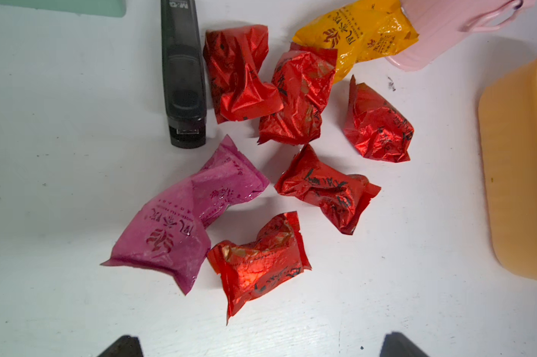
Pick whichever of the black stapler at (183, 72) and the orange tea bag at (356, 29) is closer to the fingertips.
the black stapler

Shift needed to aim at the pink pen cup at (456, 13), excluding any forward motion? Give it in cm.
right by 16.4 cm; up by 12.5 cm

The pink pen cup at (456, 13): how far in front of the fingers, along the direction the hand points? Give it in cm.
20.0 cm

